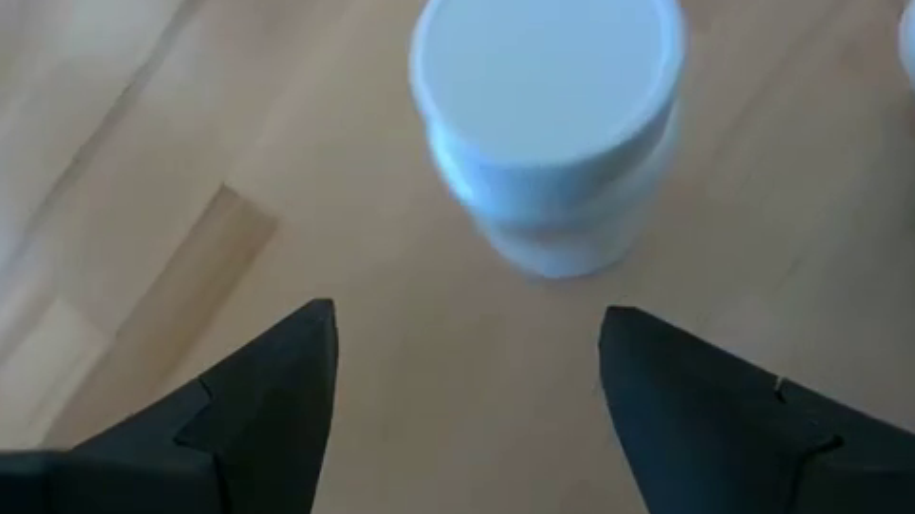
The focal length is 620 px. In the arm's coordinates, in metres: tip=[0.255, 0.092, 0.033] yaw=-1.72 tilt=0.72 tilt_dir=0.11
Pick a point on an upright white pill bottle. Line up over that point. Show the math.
Upright white pill bottle: at (548, 88)
Where the gripper would land: (489, 352)
Error right in the image ≈ 0.016 m
Error up in the image ≈ 0.023 m
Image right, in the arm's axes = (cos(yaw), sin(yaw)) = (cos(-1.72), sin(-1.72)) = (-0.149, -0.989)
Image up, in the arm's axes = (-sin(yaw), cos(yaw)) = (0.989, -0.149)
Move = error right × image right + error up × image up = 0.016 × (-0.149, -0.989) + 0.023 × (0.989, -0.149) = (0.020, -0.019) m
New position = tip + move = (0.255, 0.092) + (0.020, -0.019) = (0.275, 0.073) m
Distance to move = √(0.020² + (-0.019)²) = 0.028 m
Already lined up (within 0.02 m)? 0.028 ≥ 0.02, so no
